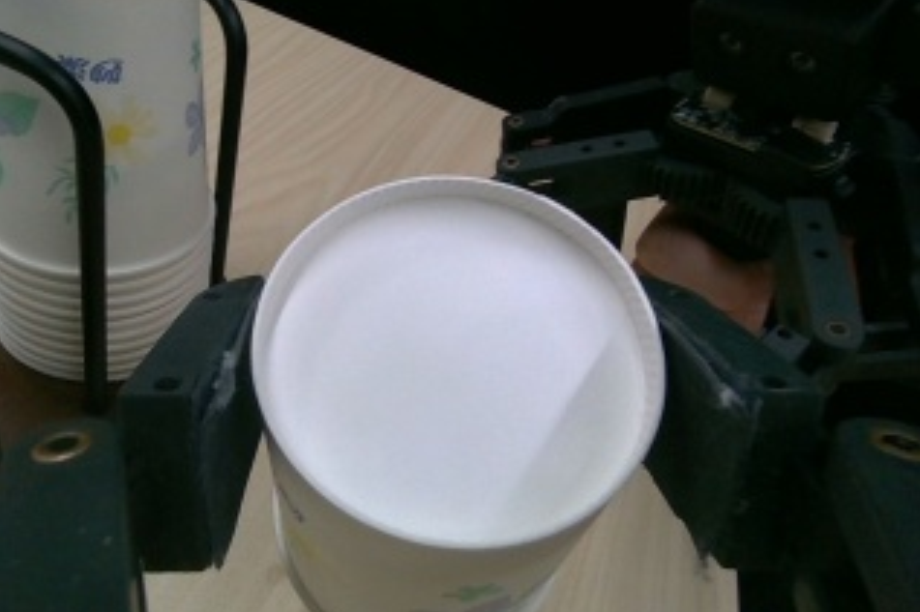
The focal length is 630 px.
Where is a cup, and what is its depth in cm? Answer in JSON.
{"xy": [460, 346], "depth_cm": 8.0}
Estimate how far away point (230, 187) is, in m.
0.221
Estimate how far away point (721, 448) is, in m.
0.069
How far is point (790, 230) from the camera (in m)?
0.160
